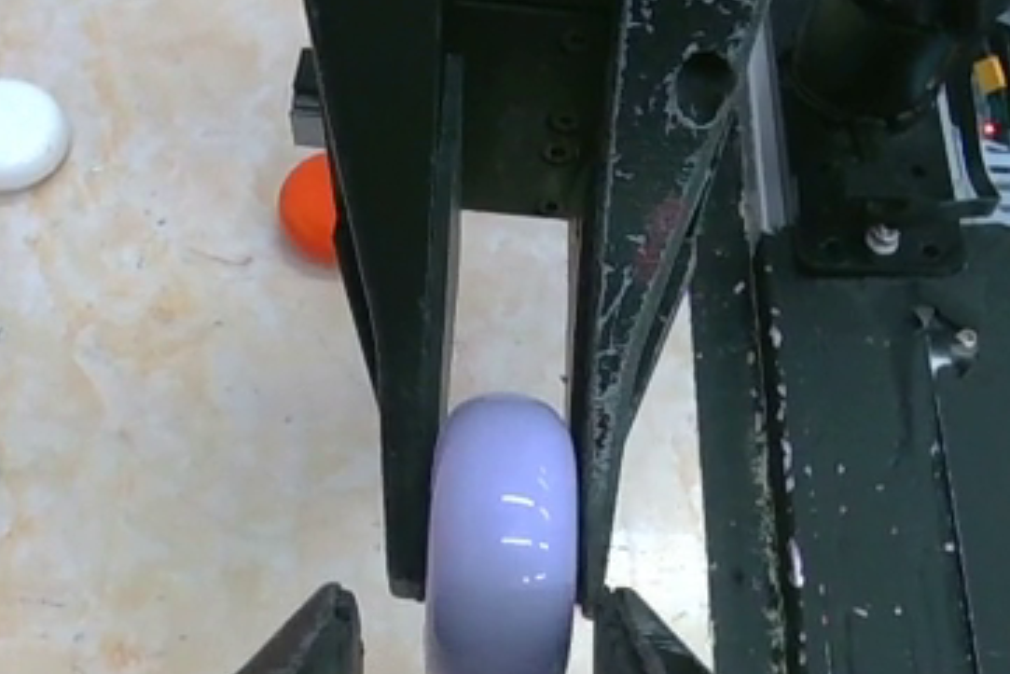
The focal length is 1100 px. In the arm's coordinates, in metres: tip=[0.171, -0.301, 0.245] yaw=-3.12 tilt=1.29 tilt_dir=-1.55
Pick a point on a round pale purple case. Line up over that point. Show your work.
Round pale purple case: at (505, 460)
Where the gripper would land: (480, 617)
Offset right in the image ≈ 0.003 m
Offset up in the image ≈ 0.019 m
Image right, in the arm's axes = (cos(yaw), sin(yaw)) = (cos(-3.12), sin(-3.12)) = (-1.000, -0.022)
Image up, in the arm's axes = (-sin(yaw), cos(yaw)) = (0.022, -1.000)
Move = offset right × image right + offset up × image up = 0.003 × (-1.000, -0.022) + 0.019 × (0.022, -1.000) = (-0.003, -0.019) m
Goal = tip + move = (0.171, -0.301) + (-0.003, -0.019) = (0.168, -0.320) m
Length of the move = √((-0.003)² + (-0.019)²) = 0.019 m
Already lined up (within 0.02 m)? 0.019 < 0.02, so yes
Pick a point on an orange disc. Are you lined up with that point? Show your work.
Orange disc: at (306, 197)
Where the gripper would land: (480, 617)
Offset right in the image ≈ -0.074 m
Offset up in the image ≈ 0.233 m
Image right, in the arm's axes = (cos(yaw), sin(yaw)) = (cos(-3.12), sin(-3.12)) = (-1.000, -0.022)
Image up, in the arm's axes = (-sin(yaw), cos(yaw)) = (0.022, -1.000)
Move = offset right × image right + offset up × image up = -0.074 × (-1.000, -0.022) + 0.233 × (0.022, -1.000) = (0.079, -0.231) m
Goal = tip + move = (0.171, -0.301) + (0.079, -0.231) = (0.250, -0.532) m
Length of the move = √(0.079² + (-0.231)²) = 0.244 m
Lined up (within 0.02 m)? 0.244 ≥ 0.02, so no
